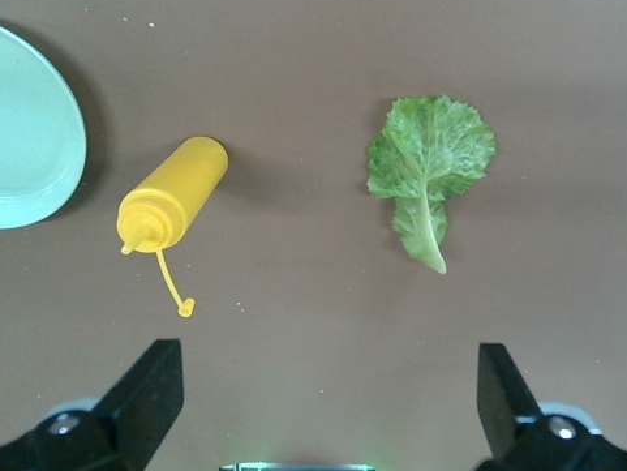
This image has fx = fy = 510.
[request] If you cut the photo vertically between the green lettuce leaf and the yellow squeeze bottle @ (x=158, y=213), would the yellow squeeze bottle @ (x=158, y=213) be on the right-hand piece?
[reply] no
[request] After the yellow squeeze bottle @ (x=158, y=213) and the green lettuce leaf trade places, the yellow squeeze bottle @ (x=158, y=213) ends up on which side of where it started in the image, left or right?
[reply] right
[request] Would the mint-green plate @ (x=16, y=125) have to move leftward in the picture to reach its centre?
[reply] no
